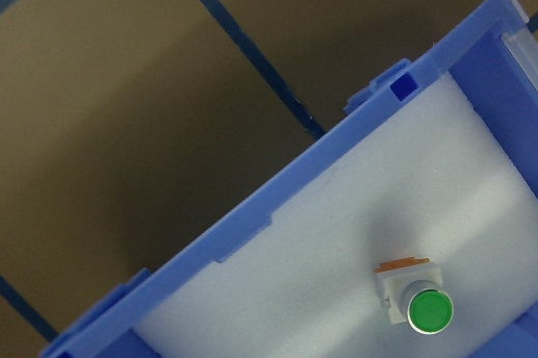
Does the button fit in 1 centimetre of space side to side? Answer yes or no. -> no
